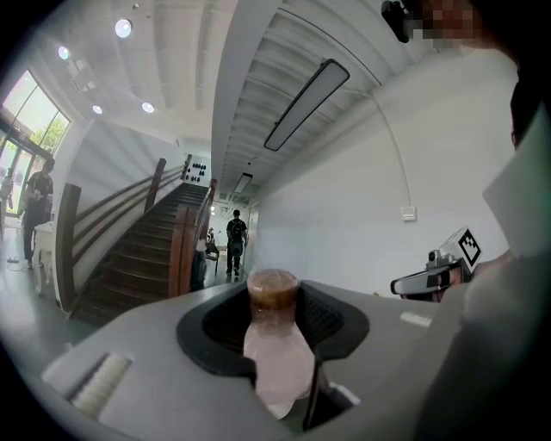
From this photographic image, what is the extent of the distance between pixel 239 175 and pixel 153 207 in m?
2.288

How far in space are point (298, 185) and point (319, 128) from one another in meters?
0.878

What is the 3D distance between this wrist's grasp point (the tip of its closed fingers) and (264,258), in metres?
2.684

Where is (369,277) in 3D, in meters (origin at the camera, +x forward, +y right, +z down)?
(0.794, 0.724, 0.449)

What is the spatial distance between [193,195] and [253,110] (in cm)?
362.1

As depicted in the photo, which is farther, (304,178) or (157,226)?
(157,226)

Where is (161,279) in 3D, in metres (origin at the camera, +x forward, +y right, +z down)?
(1.239, -1.406, 0.771)

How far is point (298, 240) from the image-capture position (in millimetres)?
1726

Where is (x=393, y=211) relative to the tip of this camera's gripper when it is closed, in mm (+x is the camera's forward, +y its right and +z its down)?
(618, 840, -102)

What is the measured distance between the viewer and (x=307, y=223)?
5.264 feet

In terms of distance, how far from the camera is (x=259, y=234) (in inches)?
125.95

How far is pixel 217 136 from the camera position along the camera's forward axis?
1.615 metres

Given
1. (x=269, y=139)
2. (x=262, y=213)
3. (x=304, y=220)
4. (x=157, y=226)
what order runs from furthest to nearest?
(x=262, y=213) → (x=157, y=226) → (x=304, y=220) → (x=269, y=139)

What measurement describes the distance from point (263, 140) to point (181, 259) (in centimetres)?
199.0

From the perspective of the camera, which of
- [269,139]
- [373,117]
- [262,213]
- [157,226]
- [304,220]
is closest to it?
[373,117]

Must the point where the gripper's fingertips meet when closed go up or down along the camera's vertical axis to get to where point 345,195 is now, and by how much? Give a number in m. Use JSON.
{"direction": "up", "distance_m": 0.276}

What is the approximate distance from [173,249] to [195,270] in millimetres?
1475

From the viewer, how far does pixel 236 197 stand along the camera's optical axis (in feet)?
15.768

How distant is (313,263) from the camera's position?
1.376 metres

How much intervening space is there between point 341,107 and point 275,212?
6.464 feet

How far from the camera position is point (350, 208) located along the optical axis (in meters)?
1.073

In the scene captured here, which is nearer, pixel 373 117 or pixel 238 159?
pixel 373 117

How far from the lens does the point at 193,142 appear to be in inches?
204.53

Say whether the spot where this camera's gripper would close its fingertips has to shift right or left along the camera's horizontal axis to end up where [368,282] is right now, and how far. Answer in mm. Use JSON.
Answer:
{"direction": "right", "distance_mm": 709}

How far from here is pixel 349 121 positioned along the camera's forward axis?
1.128 m

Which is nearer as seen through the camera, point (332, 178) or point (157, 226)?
point (332, 178)

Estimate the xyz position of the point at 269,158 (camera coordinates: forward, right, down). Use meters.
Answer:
(2.403, -0.085, -1.181)
